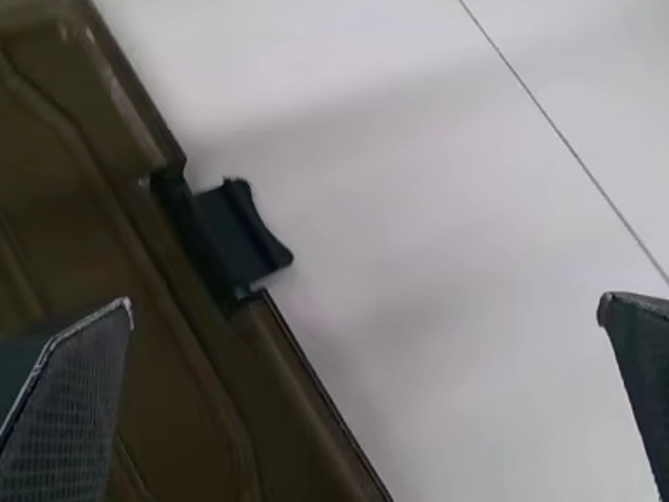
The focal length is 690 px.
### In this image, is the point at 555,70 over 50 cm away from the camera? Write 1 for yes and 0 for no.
0

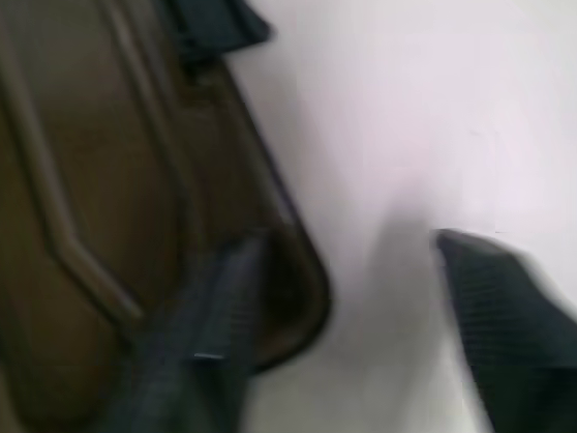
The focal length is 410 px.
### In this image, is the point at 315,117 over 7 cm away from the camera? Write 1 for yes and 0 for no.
1

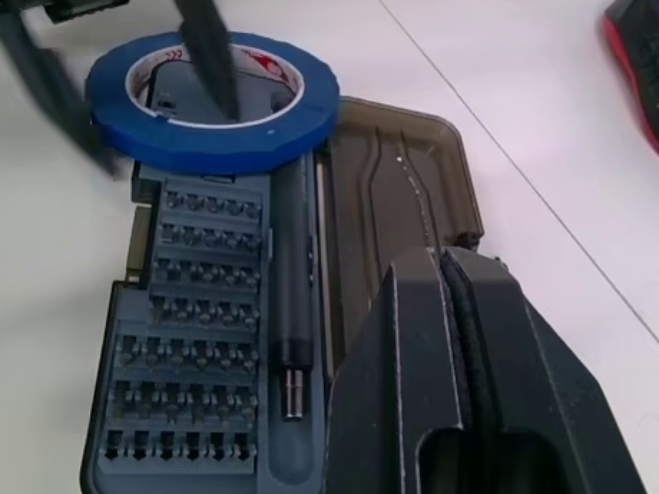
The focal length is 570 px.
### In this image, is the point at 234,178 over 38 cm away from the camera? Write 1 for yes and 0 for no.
0

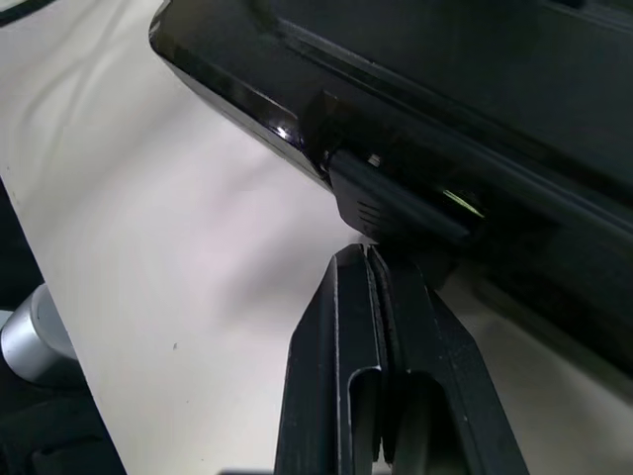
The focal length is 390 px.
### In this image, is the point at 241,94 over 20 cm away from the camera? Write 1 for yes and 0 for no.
0

